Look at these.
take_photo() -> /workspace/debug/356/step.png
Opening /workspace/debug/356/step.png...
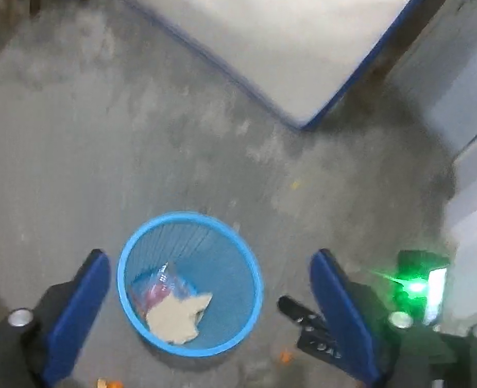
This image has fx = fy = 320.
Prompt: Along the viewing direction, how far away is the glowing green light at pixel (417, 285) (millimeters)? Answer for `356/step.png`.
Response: 194 millimetres

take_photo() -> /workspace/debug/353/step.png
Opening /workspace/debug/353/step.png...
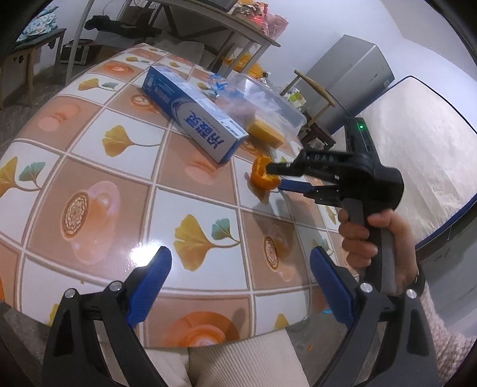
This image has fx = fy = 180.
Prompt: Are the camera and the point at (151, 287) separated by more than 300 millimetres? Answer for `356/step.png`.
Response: yes

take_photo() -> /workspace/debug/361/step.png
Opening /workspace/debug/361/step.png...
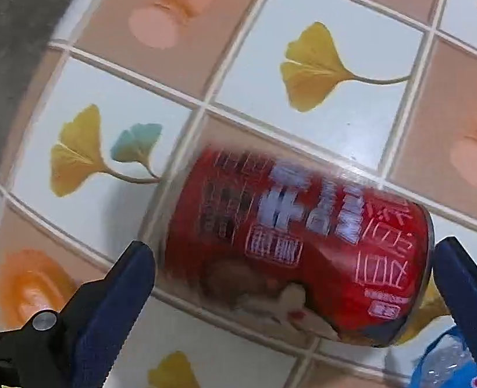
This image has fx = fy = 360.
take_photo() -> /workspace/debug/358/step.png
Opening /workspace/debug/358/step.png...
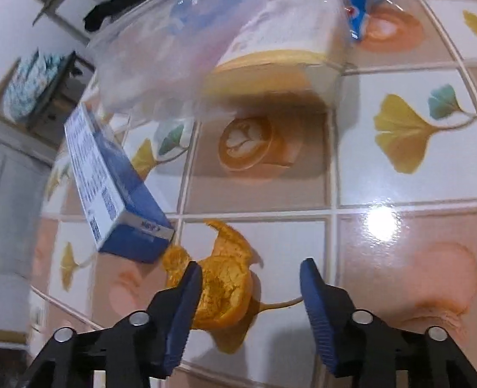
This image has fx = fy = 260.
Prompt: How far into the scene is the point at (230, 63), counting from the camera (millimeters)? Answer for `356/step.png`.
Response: 1198 millimetres

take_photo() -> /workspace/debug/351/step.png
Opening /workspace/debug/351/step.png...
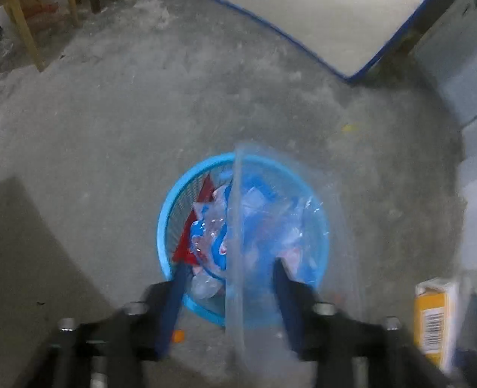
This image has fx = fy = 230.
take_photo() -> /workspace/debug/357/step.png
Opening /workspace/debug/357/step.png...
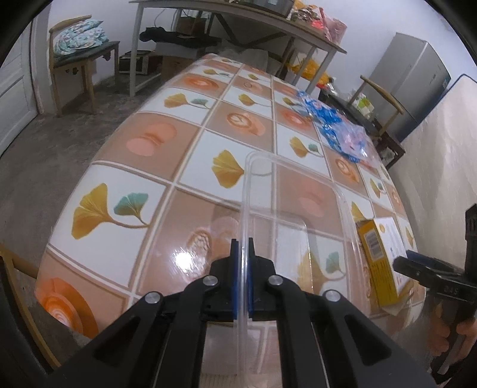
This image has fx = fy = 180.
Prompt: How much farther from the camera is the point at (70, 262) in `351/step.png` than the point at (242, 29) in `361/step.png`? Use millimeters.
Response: 59 millimetres

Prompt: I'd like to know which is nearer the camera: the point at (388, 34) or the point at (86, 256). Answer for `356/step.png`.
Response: the point at (86, 256)

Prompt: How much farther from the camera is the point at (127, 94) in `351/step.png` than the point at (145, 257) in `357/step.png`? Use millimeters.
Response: 228 millimetres

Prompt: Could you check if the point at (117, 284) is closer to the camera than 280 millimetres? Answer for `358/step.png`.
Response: yes

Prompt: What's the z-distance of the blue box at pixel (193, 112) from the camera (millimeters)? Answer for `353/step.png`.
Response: 222 millimetres

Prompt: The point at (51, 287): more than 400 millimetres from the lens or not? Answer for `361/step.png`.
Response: no

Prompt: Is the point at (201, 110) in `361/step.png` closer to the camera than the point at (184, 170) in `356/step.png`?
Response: yes

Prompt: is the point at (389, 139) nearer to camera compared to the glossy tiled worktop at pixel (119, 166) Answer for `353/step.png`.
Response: no

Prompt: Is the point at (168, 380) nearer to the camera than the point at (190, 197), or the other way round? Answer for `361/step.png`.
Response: the point at (190, 197)

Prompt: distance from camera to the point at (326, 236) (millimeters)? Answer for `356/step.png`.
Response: 1001 millimetres

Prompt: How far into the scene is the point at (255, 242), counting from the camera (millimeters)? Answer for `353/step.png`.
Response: 202 millimetres

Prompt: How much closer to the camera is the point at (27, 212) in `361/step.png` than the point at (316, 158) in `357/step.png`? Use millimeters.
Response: 70 millimetres

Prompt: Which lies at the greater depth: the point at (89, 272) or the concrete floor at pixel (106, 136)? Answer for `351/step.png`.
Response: the concrete floor at pixel (106, 136)

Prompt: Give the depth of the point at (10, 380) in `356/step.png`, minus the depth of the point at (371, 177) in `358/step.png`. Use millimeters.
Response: -65 millimetres

